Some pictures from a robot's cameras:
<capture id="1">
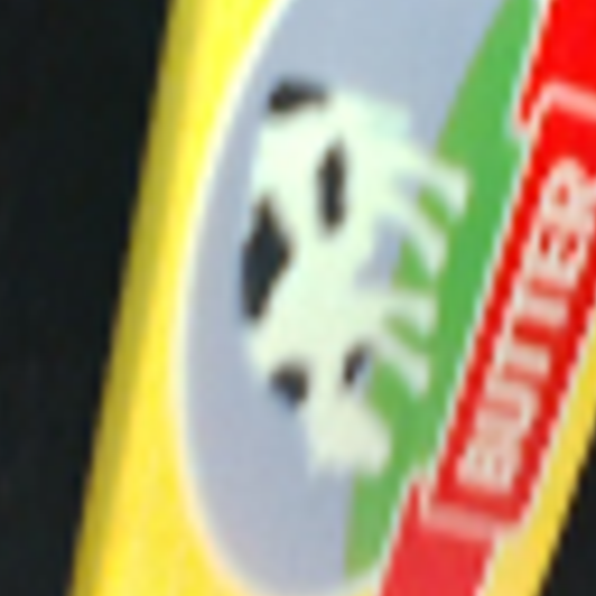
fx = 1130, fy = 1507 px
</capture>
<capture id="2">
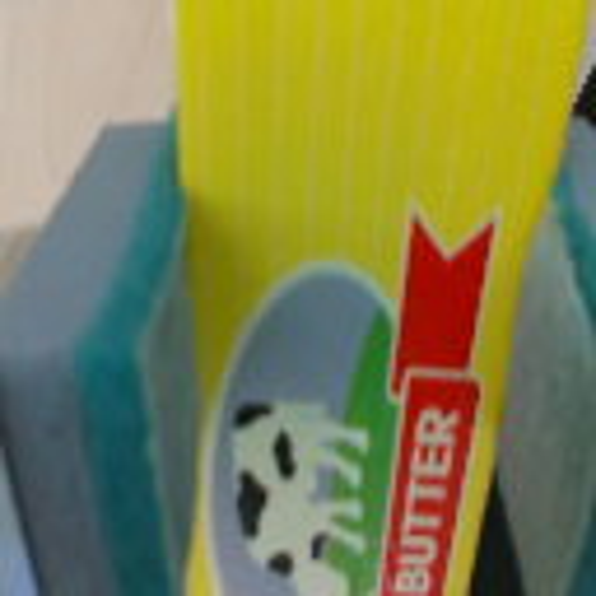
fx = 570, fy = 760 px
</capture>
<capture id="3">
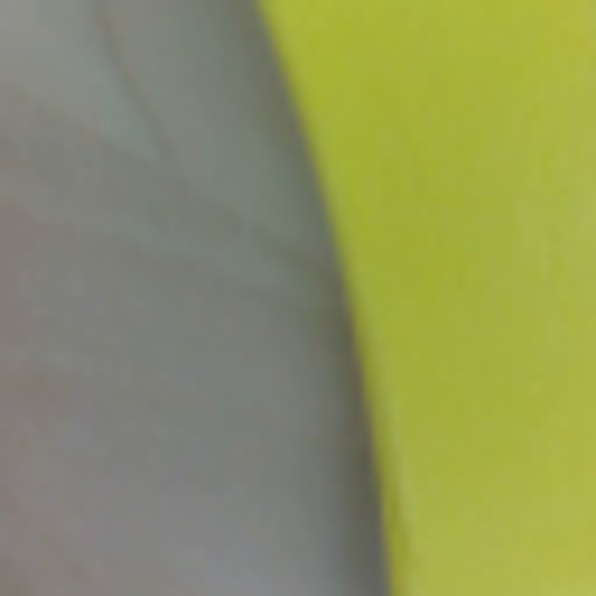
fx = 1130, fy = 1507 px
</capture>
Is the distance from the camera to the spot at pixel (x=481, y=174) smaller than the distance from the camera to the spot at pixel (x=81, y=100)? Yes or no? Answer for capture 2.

Yes

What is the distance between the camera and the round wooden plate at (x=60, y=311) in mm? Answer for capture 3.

~101 millimeters

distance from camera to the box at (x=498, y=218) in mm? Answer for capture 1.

~73 millimeters

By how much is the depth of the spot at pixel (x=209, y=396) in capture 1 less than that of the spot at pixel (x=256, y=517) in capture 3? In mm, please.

31 millimeters

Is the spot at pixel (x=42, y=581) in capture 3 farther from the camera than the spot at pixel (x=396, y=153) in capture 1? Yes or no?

Yes

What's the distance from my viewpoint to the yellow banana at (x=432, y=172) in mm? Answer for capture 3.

~75 millimeters

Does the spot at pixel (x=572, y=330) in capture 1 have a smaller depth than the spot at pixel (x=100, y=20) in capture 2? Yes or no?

Yes

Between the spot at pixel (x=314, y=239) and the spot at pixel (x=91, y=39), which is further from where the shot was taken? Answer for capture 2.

The spot at pixel (x=91, y=39)

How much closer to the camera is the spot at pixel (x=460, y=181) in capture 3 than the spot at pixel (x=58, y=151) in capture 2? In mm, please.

93 millimeters

